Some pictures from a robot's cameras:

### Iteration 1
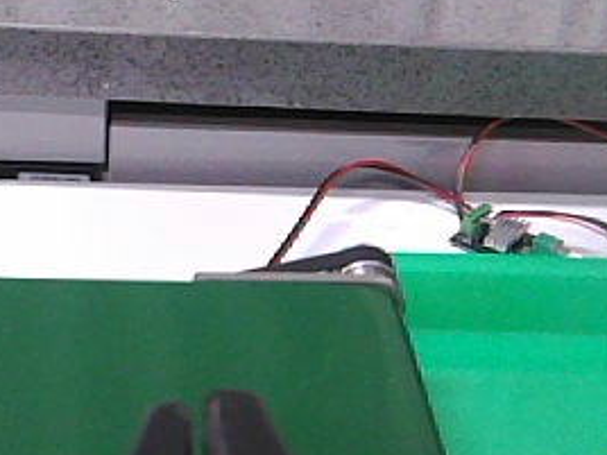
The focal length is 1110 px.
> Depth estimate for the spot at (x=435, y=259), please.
About 501 mm from the camera.
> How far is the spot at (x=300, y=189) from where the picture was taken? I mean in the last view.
Close to 602 mm.
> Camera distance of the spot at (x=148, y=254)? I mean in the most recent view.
It's roughly 535 mm from the lens.

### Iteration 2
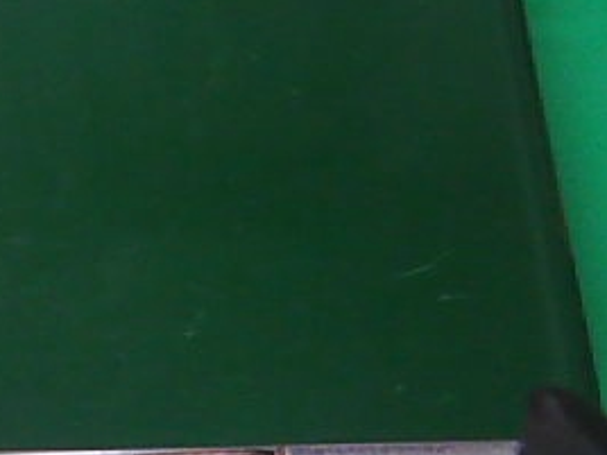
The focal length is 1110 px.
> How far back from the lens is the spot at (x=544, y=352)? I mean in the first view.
Looks like 502 mm.
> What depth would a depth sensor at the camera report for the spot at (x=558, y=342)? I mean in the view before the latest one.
It's about 507 mm away.

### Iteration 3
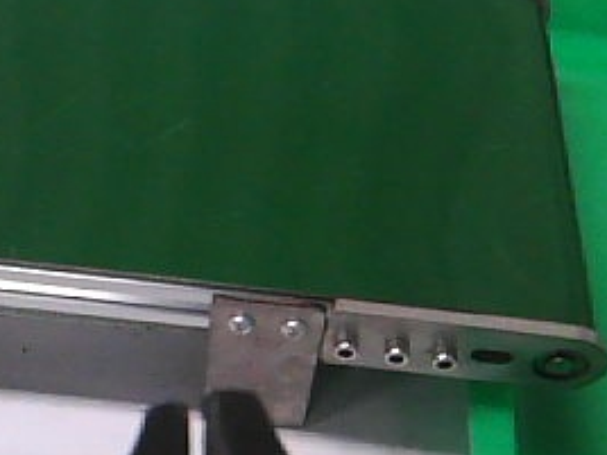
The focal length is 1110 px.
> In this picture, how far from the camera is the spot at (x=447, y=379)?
Roughly 385 mm from the viewpoint.
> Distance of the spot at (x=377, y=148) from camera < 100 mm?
no

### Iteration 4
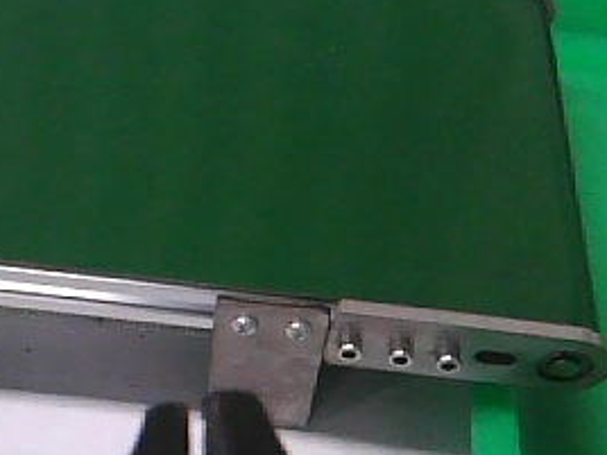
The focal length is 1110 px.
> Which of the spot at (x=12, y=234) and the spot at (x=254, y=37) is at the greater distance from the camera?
The farther one is the spot at (x=254, y=37).
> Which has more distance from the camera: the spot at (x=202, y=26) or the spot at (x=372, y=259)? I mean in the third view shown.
The spot at (x=202, y=26) is farther.
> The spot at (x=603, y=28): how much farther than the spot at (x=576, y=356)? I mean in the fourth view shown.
Around 174 mm, I think.
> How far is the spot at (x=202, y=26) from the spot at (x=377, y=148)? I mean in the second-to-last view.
They're about 77 mm apart.
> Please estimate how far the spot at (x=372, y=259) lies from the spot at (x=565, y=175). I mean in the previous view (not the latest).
Just about 73 mm.
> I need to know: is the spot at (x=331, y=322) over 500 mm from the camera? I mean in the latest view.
no
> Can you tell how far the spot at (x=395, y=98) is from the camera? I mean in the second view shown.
I'd estimate 296 mm.
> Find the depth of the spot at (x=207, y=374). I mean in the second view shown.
Close to 261 mm.
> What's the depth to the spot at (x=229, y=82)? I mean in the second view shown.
Maybe 294 mm.
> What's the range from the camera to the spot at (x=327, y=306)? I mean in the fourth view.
I'd estimate 318 mm.
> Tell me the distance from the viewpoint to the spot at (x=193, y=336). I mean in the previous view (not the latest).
330 mm.
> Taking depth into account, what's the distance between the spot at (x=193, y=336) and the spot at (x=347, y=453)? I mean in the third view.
Best guess: 71 mm.
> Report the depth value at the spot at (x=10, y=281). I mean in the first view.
Looks like 393 mm.
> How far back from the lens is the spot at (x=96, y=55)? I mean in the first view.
Depth: 537 mm.
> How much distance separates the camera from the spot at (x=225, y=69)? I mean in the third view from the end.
Its depth is about 295 mm.
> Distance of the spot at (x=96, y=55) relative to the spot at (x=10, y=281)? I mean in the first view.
Around 178 mm.
